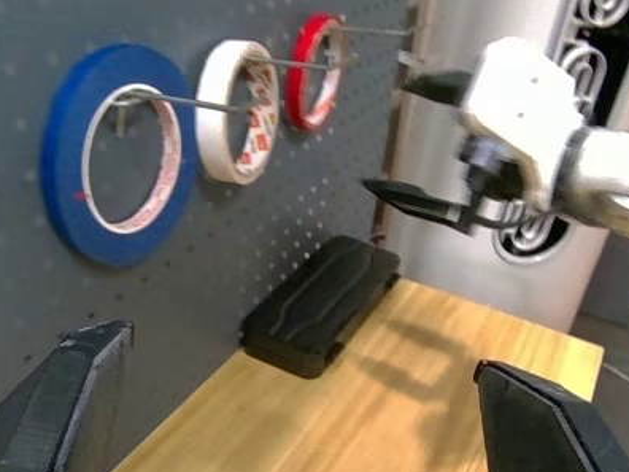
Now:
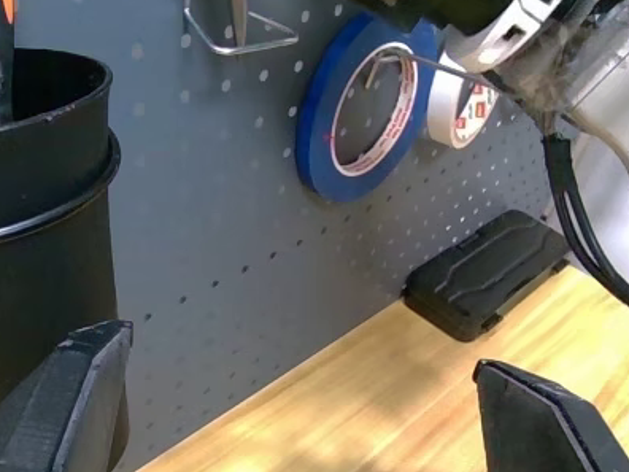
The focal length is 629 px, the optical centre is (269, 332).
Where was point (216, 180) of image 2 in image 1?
out of view
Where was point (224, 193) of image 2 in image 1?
out of view
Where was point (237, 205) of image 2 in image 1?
out of view
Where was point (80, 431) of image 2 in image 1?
on the gripper
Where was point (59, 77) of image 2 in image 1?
out of view
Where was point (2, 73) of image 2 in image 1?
out of view
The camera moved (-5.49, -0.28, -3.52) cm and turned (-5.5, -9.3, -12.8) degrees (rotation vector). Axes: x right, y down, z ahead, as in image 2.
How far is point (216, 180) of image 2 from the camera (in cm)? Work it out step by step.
In image 1: out of view, so can't triangulate
Depth: about 32.2 cm
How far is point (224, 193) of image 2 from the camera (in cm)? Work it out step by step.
In image 1: out of view, so can't triangulate
Depth: about 33.1 cm
